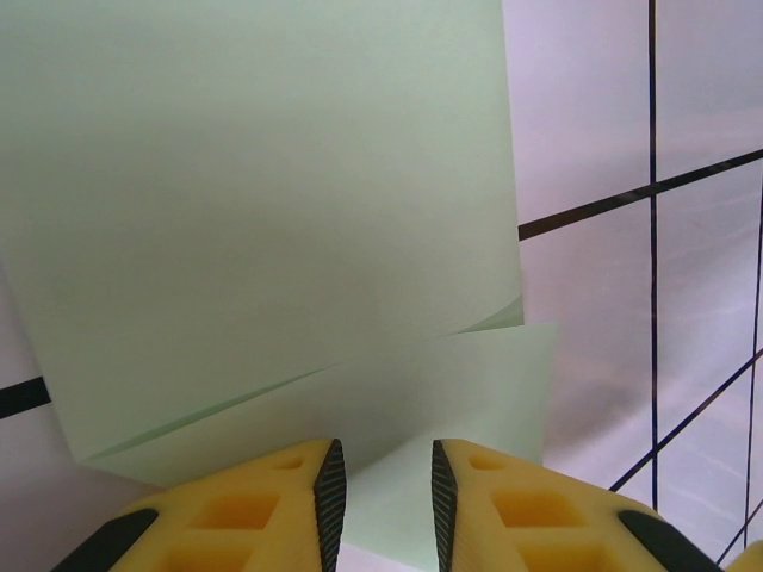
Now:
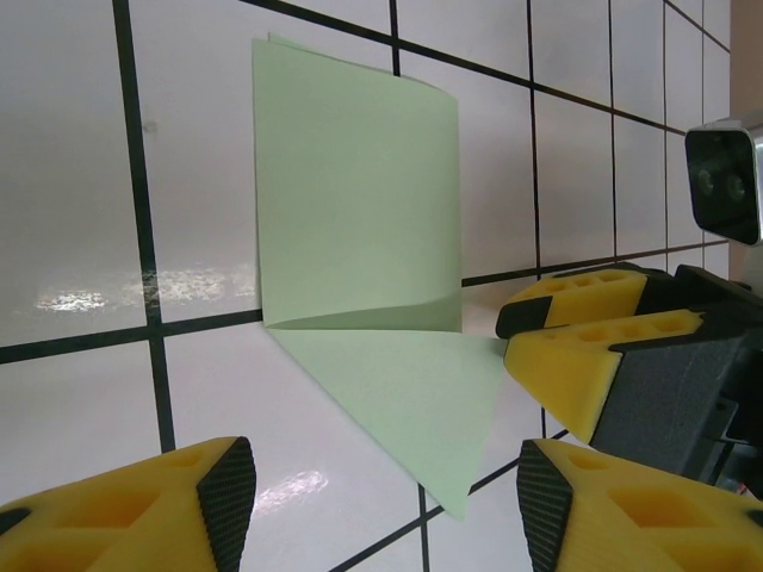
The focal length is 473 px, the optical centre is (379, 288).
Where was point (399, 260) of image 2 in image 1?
[399, 208]
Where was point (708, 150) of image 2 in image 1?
out of view
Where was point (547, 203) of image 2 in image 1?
[670, 67]
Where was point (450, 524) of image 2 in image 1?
out of view
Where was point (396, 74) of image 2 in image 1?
out of view
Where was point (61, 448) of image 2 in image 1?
out of view
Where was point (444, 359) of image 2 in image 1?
[497, 370]
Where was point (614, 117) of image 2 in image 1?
out of view
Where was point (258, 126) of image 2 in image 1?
out of view
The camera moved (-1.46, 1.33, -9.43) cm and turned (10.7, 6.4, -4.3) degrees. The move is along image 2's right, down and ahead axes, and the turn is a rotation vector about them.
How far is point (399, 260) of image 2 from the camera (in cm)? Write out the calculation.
Same point in image 1: (399, 208)
Lens distortion: small
Without the rotation = (399, 208) rotated by (-10.7, -6.4, 4.3) degrees = (349, 297)
Shift in x = 349 − 399 = -50 px
Pixels from centre = 349 − 379 = -30 px
Depth = (focal length × move right − pixels from centre × move ahead) / shift = (473 × (-1.46) − (-30) × (-9.43)) / (-50) = (-690.58 − 282.9) / (-50) = -973.48 / (-50) = 19.5 cm
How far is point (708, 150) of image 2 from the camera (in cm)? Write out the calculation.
Same point in image 1: out of view, so can't triangulate
Depth by eye ≈ 17.4 cm
